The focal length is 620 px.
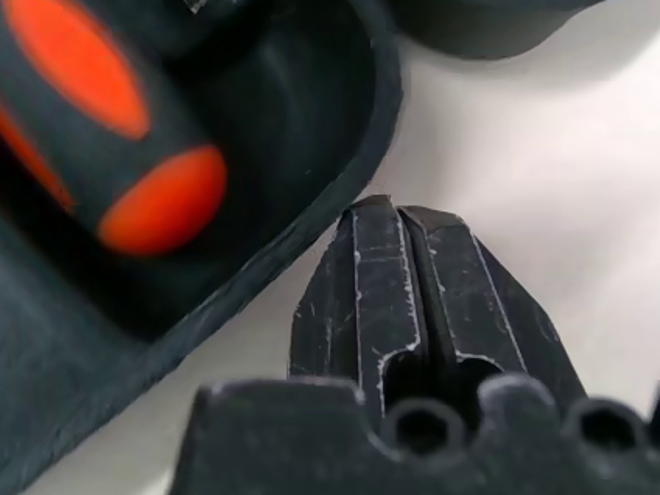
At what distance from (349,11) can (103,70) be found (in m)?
0.041

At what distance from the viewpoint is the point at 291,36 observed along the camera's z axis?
11.6 cm

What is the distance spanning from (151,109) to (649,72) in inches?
3.81

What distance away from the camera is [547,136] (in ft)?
0.380

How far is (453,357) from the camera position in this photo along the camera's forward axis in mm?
64

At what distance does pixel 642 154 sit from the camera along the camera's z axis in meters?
0.116

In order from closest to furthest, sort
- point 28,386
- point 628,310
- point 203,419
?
point 203,419 < point 28,386 < point 628,310

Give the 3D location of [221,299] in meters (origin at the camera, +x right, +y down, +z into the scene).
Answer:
(-0.015, 0.007, 0.087)

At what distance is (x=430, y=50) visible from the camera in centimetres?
12.0

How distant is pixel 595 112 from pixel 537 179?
0.019m

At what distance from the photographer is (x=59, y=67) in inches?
3.74

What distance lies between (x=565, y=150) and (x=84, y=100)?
8.5cm

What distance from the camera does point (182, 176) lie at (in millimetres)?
96

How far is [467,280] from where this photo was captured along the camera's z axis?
73mm

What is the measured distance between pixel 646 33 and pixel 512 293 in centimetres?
8.2

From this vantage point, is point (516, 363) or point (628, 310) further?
point (628, 310)

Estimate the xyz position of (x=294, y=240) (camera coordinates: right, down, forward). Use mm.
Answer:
(-5, -1, 83)

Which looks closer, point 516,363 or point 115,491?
point 516,363

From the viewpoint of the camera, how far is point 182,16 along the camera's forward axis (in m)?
0.112

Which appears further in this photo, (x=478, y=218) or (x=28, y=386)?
(x=478, y=218)

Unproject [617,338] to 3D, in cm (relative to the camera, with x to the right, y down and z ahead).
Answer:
(5.2, 1.6, 11.0)

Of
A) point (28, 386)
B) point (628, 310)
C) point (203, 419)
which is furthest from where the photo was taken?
point (628, 310)
